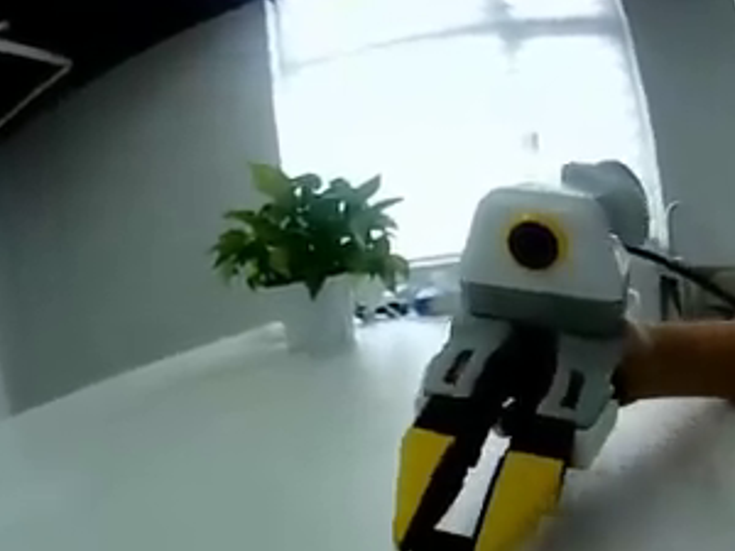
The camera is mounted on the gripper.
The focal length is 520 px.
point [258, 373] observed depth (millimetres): 769
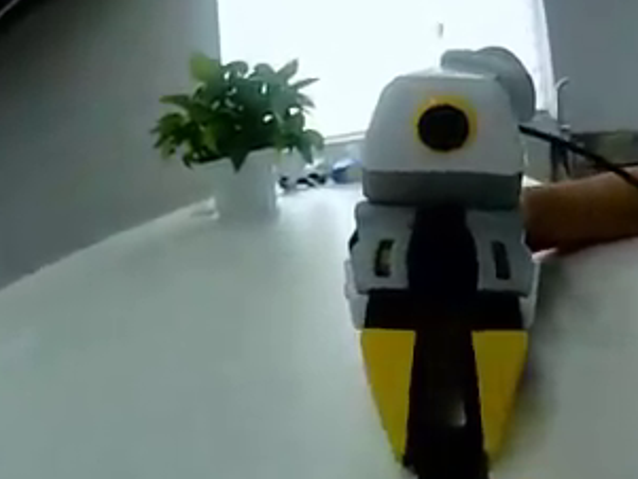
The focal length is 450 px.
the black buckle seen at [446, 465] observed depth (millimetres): 118
